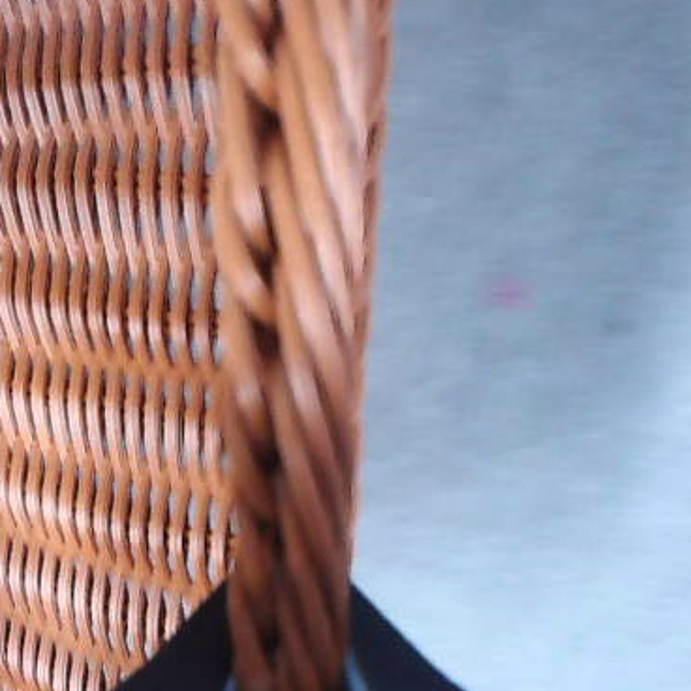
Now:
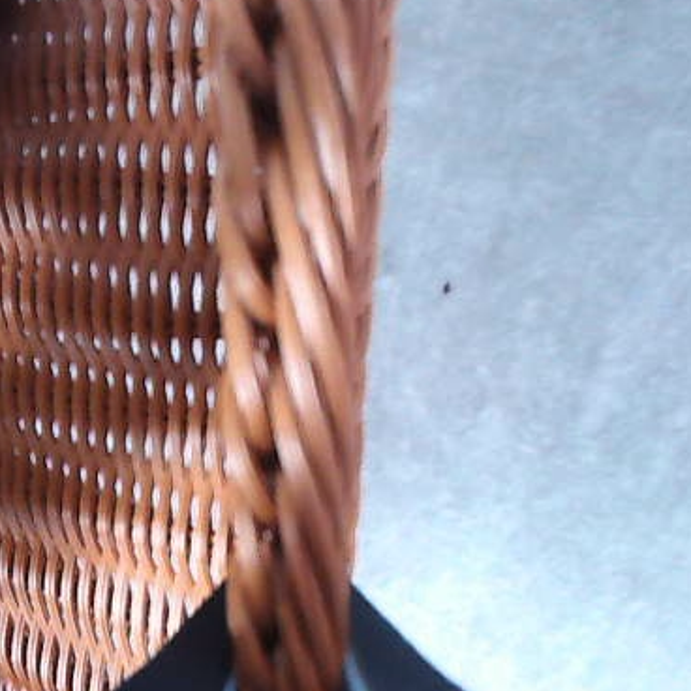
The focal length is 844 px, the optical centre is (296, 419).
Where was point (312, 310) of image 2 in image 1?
moved
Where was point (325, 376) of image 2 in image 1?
moved
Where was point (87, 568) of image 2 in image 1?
moved
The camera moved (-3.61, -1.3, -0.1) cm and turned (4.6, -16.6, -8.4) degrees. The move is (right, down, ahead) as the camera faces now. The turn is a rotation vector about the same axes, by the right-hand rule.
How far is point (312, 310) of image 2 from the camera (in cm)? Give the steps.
Match in image 1: it moved, so can't triangulate
Depth ≈ 8.7 cm
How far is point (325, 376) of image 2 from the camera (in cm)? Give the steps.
Match in image 1: it moved, so can't triangulate
Depth ≈ 8.8 cm
